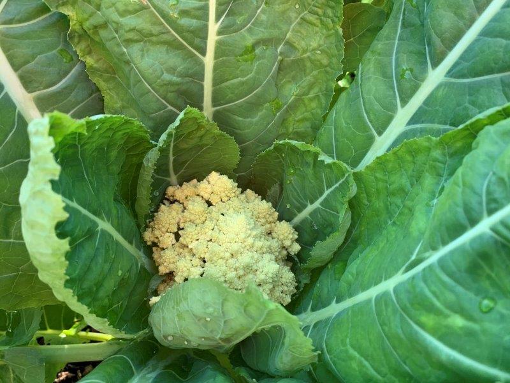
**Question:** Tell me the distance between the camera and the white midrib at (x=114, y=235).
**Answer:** 61.5 cm.

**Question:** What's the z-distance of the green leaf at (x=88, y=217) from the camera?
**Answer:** 57.9 cm.

